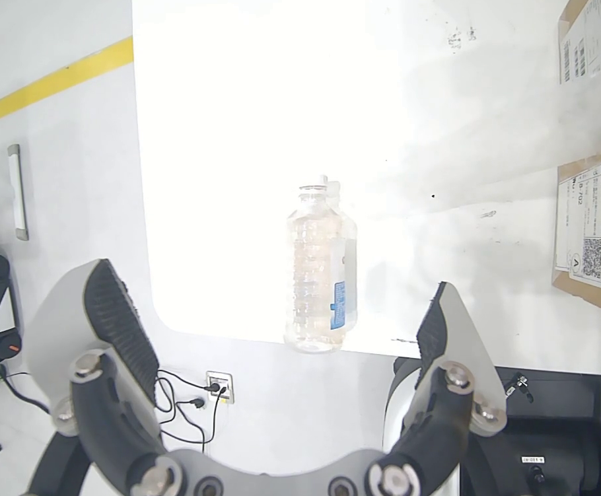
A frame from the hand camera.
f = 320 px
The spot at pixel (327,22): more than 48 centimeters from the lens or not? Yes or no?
no
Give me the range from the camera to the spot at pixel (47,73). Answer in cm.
around 130.8 centimeters
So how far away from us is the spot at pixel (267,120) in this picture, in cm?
around 38.0 centimeters
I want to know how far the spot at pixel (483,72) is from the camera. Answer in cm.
around 30.9 centimeters
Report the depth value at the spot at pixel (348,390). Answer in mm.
around 973 millimeters
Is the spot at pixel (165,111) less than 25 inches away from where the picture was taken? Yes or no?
yes
